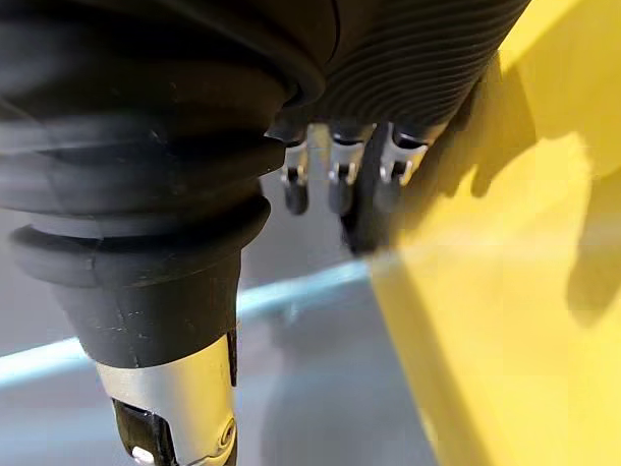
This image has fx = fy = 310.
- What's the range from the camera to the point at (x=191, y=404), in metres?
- approx. 0.065 metres
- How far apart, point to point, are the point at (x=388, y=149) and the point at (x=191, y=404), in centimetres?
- approx. 12.1 centimetres
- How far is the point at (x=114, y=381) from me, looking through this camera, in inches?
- approx. 2.3 inches
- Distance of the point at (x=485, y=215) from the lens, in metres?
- approx. 0.180 metres
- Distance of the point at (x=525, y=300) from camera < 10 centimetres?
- no
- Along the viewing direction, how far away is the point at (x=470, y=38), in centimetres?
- approx. 7.0 centimetres
